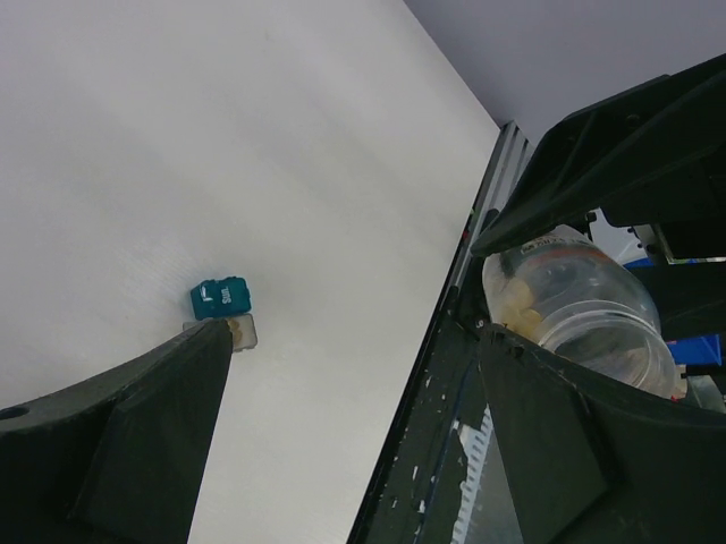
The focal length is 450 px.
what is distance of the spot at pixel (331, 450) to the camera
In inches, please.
15.5 inches
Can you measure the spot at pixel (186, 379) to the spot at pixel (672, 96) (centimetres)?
19.0 centimetres
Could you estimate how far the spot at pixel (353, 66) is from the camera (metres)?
0.530 metres
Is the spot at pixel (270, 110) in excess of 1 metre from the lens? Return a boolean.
false
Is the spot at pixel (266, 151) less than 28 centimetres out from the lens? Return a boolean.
false
